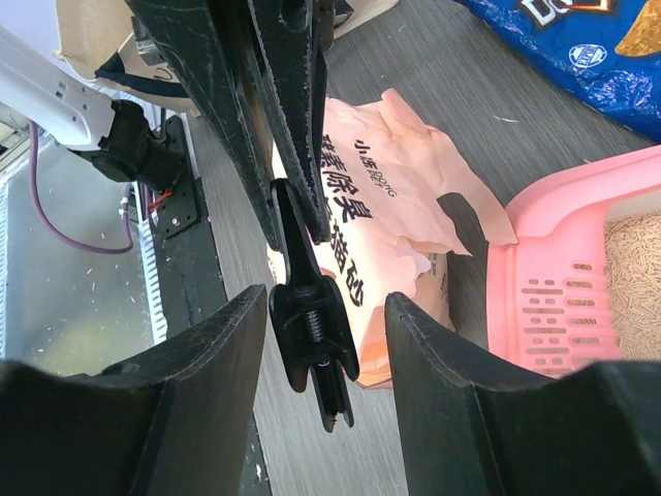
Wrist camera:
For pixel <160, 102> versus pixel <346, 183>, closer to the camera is pixel <346, 183>.
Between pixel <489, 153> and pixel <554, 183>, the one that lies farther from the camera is pixel <489, 153>.
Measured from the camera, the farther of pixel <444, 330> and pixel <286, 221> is pixel <286, 221>.
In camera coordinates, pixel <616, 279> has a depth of 0.33 m.
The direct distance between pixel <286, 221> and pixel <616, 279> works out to 0.31 m.
